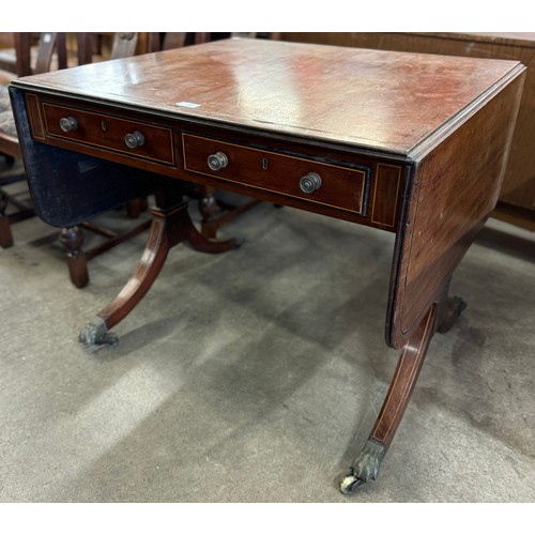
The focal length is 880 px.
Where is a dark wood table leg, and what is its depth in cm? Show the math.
Position in the image: (400, 392)
Opposite edges: (349, 492), (447, 285)
Size in the image = sqrt((447 - 349)^2 + (492 - 285)^2) = 229 px
Real size: about 46.6 cm
Distance = focal length * real size / size in the image = 880 * 46.6 / 229 = 179.1 cm
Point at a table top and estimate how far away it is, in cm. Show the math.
Position in the image: (293, 90)
Opposite edges: (19, 81), (490, 94)
Size in the image = sqrt((490 - 19)^2 + (94 - 81)^2) = 471 px
Real size: about 93.2 cm
Distance = focal length * real size / size in the image = 880 * 93.2 / 471 = 174.1 cm
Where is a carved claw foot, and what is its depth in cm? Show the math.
Position in the image: (363, 467)
Opposite edges: (342, 493), (381, 444)
Size in the image = sqrt((381 - 342)^2 + (493 - 444)^2) = 63 px
Real size: about 12.0 cm
Distance = focal length * real size / size in the image = 880 * 12.0 / 63 = 167.6 cm
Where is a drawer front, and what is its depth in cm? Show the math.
Position in the image: (278, 172)
Opposite edges: (184, 151), (366, 194)
Size in the image = sqrt((366 - 184)^2 + (194 - 151)^2) = 187 px
Real size: about 32.9 cm
Distance = focal length * real size / size in the image = 880 * 32.9 / 187 = 154.8 cm
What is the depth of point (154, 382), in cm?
195.8
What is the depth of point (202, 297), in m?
2.278
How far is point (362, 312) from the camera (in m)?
2.209
